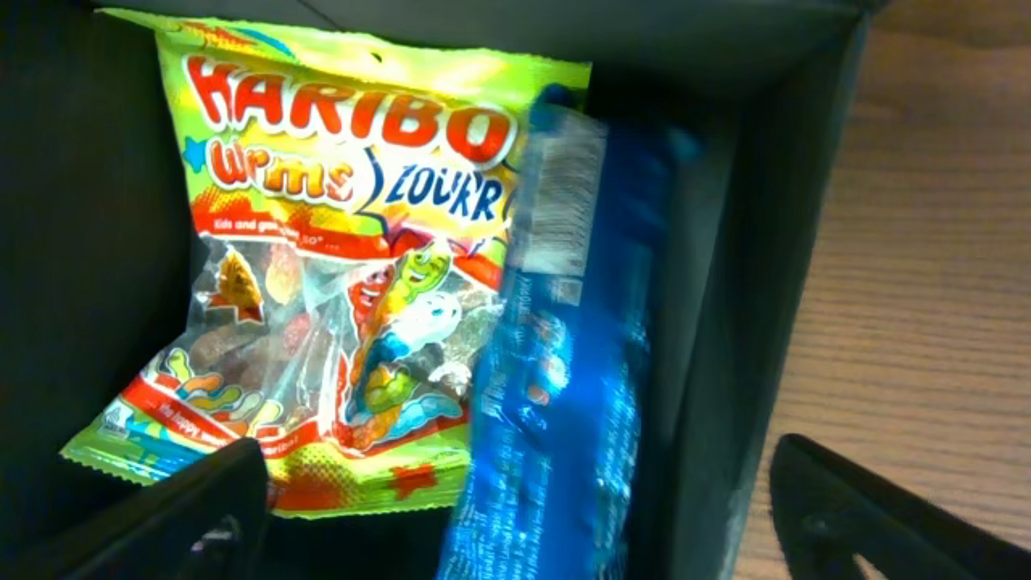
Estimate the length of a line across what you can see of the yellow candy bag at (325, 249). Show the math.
Real size ~ 14.8 cm
Opposite edges: (297, 514), (348, 34)
Size in pixels = sqrt((348 - 297)**2 + (514 - 34)**2) = 483 px
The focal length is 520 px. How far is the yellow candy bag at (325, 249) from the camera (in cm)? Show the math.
Distance = focal length * real size / size in pixels = 520 * 14.8 / 483 = 15.9 cm
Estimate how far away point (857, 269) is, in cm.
16.3
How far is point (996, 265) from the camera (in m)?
0.16
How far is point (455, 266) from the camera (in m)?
0.17
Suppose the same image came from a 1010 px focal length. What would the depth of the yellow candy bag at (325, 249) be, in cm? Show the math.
Distance = focal length * real size / size in pixels = 1010 * 14.8 / 483 = 30.9 cm
